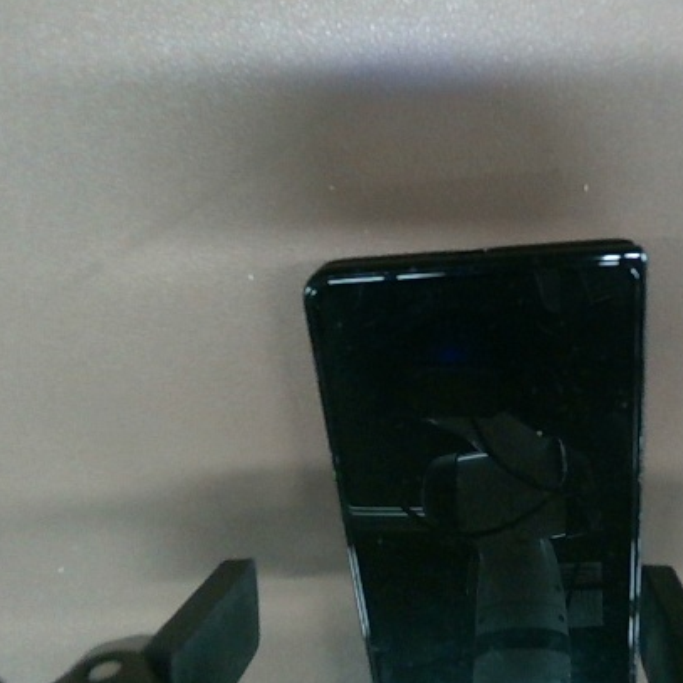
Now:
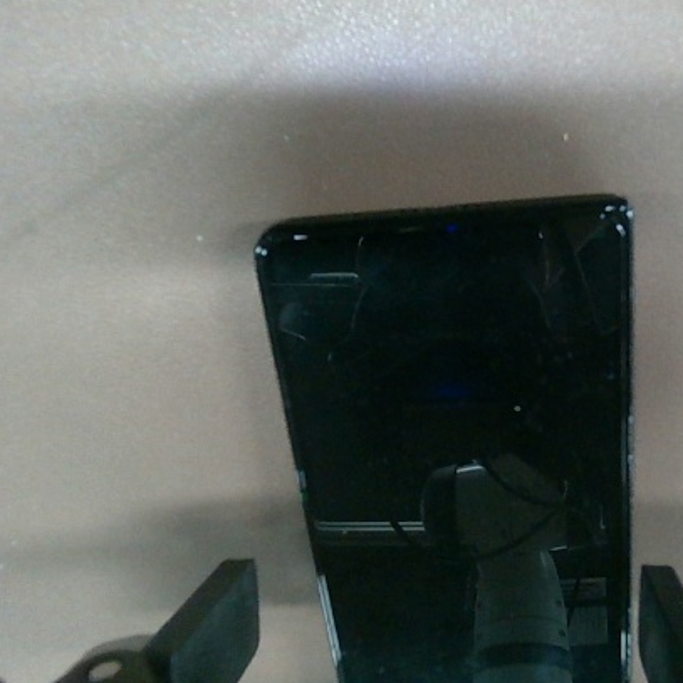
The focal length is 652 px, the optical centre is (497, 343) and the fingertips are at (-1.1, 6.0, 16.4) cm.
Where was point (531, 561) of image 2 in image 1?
[531, 549]
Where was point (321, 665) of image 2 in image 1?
[349, 621]
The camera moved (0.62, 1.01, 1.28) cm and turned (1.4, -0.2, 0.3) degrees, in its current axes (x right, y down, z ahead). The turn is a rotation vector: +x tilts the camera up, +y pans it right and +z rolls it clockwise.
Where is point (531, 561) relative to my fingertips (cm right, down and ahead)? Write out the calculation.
Same point in image 1: (531, 549)
Lens distortion: small
Corrected for the turn = (531, 549) rotated by (-1.4, 0.2, -0.3) degrees = (535, 567)
Parallax in y = 567 - 561 = 6 px, too small to triangulate
Depth by eye ~ 14.5 cm
Right of the camera = (x - centre x) * depth / focal length = (531 - 497) * 14.5 / 652 = 0.8 cm
Down from the camera = (y - centre y) * depth / focal length = (561 - 343) * 14.5 / 652 = 4.8 cm
Offset = (right, down, depth) - fingertips = (0.8, 4.8, 14.5) - (-1.1, 6.0, 16.4) = (1.9, -1.2, -1.9) cm
Is that point where the fingertips would close? maybe
